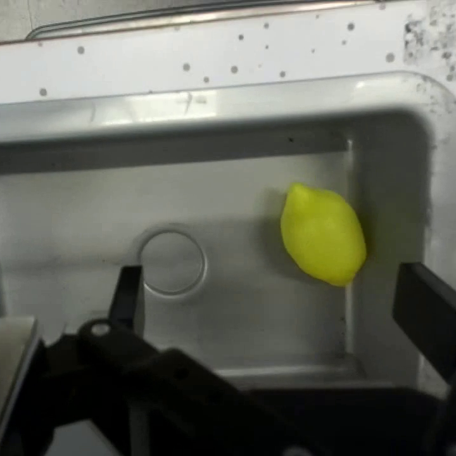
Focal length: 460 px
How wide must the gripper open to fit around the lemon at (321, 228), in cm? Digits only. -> 4.2
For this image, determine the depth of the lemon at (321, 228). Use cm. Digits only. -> 22.8
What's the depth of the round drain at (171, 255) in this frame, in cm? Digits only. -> 26.0
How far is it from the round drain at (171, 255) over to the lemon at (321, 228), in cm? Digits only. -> 8.3
